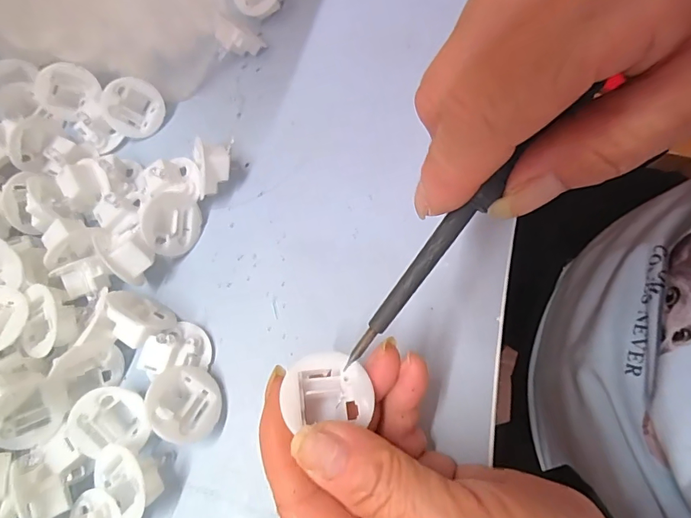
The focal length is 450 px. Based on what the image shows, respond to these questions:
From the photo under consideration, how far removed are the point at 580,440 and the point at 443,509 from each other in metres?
0.191

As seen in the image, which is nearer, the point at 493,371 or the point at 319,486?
the point at 319,486

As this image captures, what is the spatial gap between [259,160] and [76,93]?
12.2 cm

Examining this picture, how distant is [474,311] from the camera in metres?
0.213

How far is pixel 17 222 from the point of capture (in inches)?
9.17

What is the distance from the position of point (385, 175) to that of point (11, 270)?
0.186m

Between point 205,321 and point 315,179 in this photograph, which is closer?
point 205,321

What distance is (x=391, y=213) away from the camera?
234mm

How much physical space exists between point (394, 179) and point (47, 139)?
198mm

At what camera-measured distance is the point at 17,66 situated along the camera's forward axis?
26.8 centimetres

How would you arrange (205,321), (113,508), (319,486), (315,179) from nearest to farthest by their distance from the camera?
(319,486) → (113,508) → (205,321) → (315,179)

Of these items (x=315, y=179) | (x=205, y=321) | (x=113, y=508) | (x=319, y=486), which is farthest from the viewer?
(x=315, y=179)

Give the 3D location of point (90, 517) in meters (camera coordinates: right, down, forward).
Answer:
(-0.102, 0.103, 0.179)

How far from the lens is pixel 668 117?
11.0cm

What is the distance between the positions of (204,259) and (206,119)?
9.0 centimetres

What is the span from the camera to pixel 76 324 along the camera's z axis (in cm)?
21.3

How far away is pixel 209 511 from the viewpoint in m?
0.193

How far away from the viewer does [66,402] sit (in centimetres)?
19.8

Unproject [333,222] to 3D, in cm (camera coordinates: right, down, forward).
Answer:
(-0.6, -1.9, 23.6)

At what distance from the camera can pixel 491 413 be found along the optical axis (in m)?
0.200

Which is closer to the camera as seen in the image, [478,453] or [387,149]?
[478,453]

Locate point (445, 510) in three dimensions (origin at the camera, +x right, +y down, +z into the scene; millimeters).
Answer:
(28, 70, 125)

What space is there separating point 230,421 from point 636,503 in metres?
0.218
